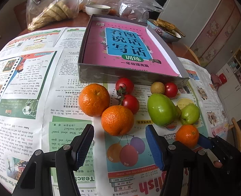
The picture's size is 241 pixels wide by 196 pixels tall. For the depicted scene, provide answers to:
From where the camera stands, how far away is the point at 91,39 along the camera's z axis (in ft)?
0.738

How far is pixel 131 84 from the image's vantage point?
159mm

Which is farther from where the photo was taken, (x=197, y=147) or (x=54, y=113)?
(x=197, y=147)

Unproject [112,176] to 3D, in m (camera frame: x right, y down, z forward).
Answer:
(-0.011, 0.096, 0.102)

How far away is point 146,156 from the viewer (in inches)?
5.00

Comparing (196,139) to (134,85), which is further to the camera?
(134,85)

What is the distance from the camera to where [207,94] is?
0.272 m

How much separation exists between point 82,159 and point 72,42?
10.30 inches

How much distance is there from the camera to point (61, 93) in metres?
0.145

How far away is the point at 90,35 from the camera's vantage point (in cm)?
23.6

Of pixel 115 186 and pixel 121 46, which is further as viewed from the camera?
pixel 121 46

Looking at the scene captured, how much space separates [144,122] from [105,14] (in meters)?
0.451

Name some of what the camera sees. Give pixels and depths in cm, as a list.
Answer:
- newspaper-covered desk (38, 101): 12.4 cm
- shallow box (131, 74): 16.3 cm

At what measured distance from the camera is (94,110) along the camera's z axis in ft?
0.402

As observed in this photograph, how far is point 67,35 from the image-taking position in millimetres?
235

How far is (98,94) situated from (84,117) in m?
0.041

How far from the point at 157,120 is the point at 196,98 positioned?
0.586 ft

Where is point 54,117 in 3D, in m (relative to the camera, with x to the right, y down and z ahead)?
(-0.091, 0.026, 0.123)
